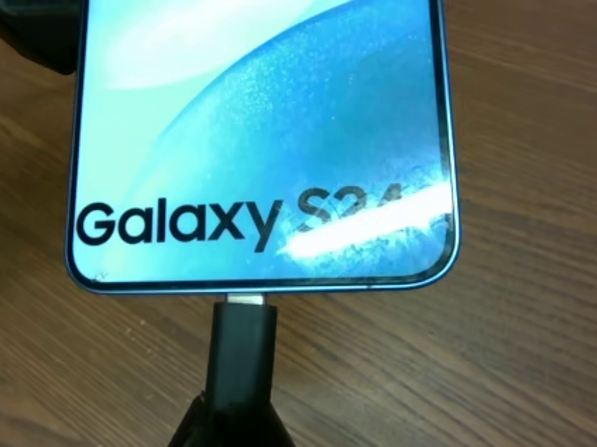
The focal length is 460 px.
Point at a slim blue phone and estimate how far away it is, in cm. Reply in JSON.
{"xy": [264, 171], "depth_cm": 8.6}
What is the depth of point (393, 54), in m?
0.085
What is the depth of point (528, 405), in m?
0.255
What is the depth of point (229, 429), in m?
0.076
